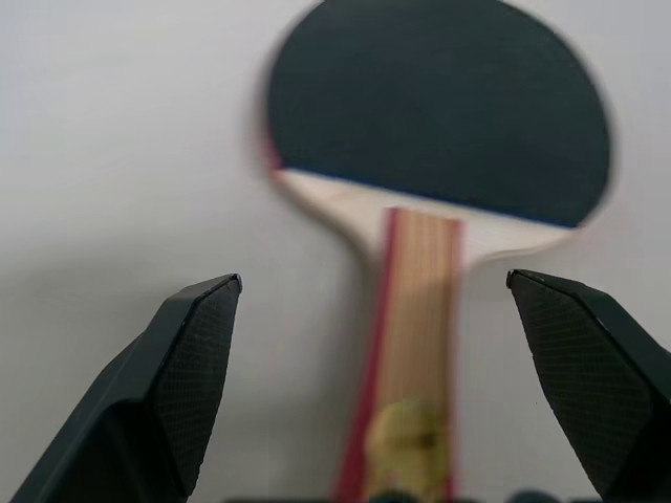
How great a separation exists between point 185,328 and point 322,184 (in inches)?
3.71

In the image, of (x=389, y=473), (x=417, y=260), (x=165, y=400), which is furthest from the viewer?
(x=417, y=260)

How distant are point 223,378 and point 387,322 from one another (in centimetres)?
4.4

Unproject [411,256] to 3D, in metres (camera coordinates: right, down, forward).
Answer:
(0.025, 0.002, 0.129)

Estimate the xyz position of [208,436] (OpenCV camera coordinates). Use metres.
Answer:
(-0.023, 0.035, 0.078)

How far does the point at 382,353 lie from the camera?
10.5 cm

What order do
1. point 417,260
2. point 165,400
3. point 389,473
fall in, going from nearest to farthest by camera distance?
point 165,400
point 389,473
point 417,260

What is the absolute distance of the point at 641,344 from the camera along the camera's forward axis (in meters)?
0.07

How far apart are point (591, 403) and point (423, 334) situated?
0.04 m

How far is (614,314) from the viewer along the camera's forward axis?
0.07 m

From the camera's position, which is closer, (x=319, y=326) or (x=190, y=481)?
(x=190, y=481)

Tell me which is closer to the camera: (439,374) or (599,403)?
(599,403)

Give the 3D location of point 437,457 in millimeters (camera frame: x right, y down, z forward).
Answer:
(25, 48, 95)

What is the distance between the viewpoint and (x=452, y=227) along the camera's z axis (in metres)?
0.14

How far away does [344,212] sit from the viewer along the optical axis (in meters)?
0.15

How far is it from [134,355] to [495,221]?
0.420ft

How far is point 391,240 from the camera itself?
0.13 m

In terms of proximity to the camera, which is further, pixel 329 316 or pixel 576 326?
pixel 329 316

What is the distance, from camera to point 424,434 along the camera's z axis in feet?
0.32

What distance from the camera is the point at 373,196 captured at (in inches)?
5.96

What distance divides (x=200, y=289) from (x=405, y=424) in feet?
0.19

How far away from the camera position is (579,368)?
76 millimetres

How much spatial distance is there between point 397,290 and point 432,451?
0.04m
